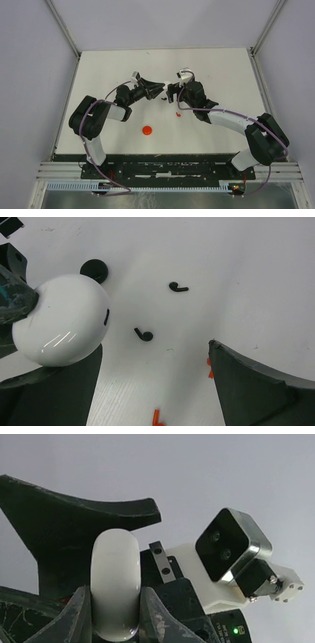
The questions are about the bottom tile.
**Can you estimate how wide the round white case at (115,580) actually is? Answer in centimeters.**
2.0

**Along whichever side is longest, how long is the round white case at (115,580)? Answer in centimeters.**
4.7

